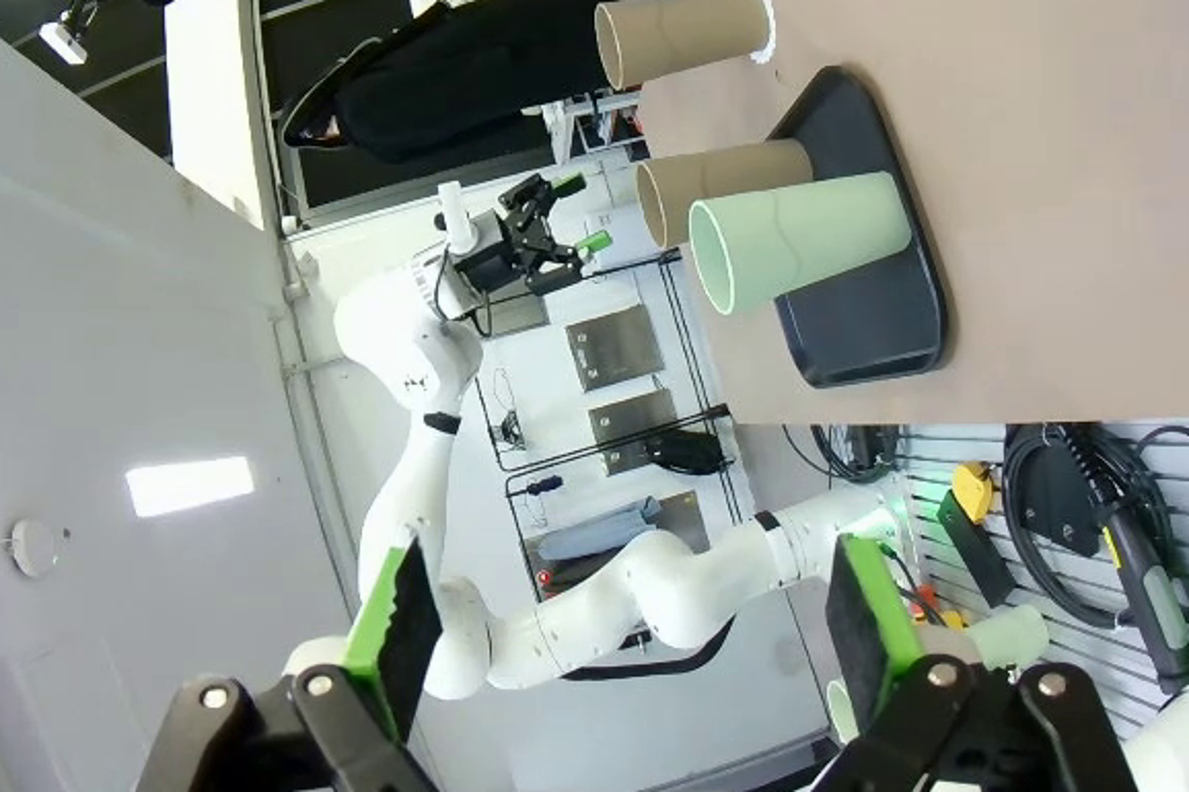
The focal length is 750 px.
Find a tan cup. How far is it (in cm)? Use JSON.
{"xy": [673, 184], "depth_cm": 65.4}
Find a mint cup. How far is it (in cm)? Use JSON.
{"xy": [764, 245], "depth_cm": 51.1}
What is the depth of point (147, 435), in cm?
226.5
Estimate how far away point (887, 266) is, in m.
0.597
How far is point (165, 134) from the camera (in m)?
3.715
